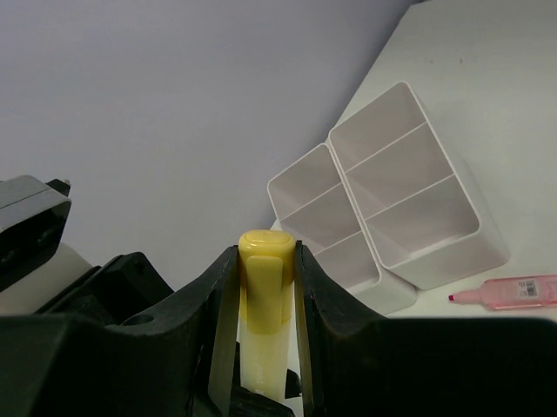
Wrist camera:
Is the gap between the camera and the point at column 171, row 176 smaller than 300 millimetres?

No.

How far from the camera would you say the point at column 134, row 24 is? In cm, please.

45.2 centimetres.

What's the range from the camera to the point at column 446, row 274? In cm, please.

32.1 centimetres.

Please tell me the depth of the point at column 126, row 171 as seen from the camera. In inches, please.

19.7 inches.

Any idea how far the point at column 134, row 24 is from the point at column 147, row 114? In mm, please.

116 millimetres.

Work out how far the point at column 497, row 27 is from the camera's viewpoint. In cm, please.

44.0 centimetres.

